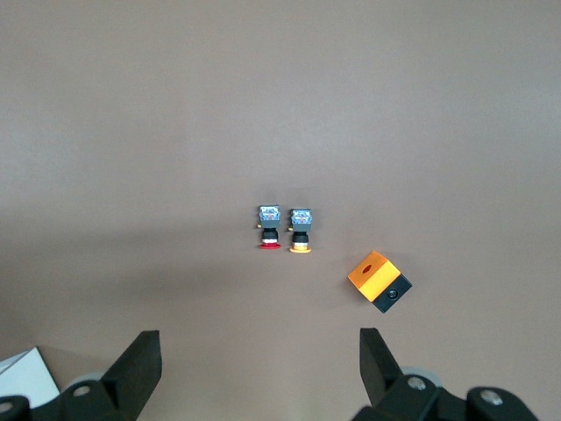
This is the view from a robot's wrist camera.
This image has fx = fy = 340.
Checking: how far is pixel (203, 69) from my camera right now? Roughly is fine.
Estimated at 58 centimeters.
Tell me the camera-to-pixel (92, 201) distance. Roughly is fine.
Looks like 59 centimeters.
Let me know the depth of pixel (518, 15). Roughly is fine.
It's about 61 centimeters away.
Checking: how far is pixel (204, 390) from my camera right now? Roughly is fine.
About 65 centimeters.
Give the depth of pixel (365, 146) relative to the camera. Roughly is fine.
Pixel (365, 146) sits about 62 centimeters away.
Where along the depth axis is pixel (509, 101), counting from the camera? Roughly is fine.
It's roughly 63 centimeters from the lens.
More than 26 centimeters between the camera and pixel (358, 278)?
yes
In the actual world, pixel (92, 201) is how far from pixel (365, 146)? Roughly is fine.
roughly 50 centimeters
